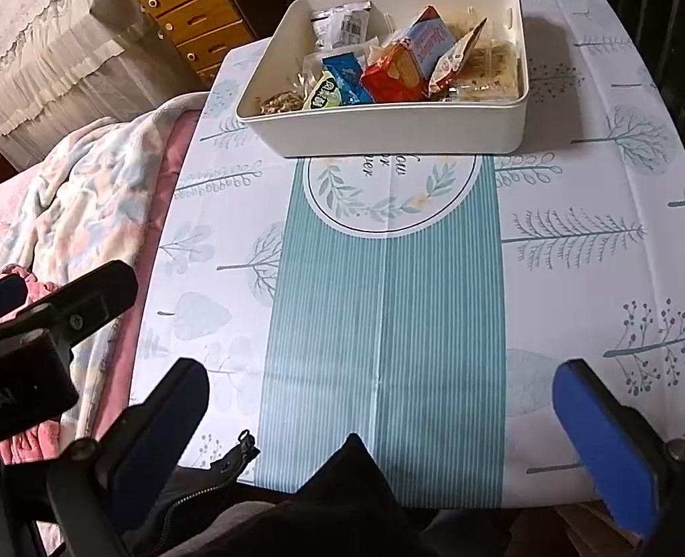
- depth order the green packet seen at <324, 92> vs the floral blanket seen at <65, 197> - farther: floral blanket
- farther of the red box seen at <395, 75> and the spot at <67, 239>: spot at <67, 239>
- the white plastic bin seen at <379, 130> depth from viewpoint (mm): 404
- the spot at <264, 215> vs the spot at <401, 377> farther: spot at <264, 215>
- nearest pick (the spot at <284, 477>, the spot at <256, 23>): spot at <284, 477>
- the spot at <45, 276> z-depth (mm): 838
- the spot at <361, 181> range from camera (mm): 454
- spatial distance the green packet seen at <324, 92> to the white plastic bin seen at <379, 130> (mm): 94
